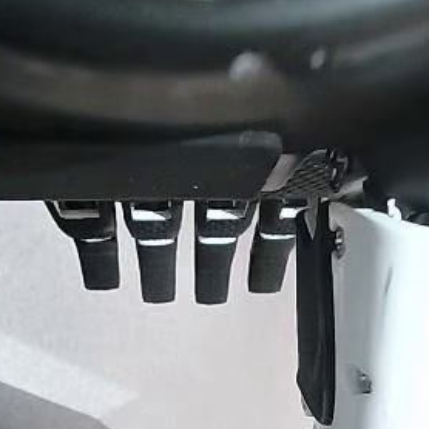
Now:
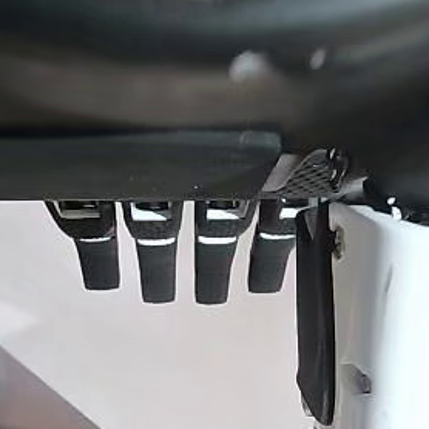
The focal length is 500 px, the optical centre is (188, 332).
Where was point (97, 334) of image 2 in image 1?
[191, 412]
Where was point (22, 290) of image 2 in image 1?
[125, 370]
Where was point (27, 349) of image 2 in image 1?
out of view
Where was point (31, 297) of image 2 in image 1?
[133, 376]
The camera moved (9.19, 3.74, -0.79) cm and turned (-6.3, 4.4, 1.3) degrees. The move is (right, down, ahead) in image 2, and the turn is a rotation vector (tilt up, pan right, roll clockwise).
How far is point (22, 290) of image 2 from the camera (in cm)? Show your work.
Same point in image 1: (125, 370)
Lens distortion: small
Without the rotation = (125, 370) rotated by (6.3, -4.4, -1.3) degrees = (86, 317)
Parallax in x = 86 - 22 = 64 px
Pixels from centre = 86 - 188 = -102 px
Depth = (focal length * move right - pixels from centre * move ahead) / parallax = (500 * 9.19 - (-102) * (-0.79)) / 64 = (4595 - 80.58) / 64 = 4514.42 / 64 = 70.5 cm
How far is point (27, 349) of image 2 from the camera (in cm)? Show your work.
Same point in image 1: out of view, so can't triangulate
Depth ≈ 73.2 cm
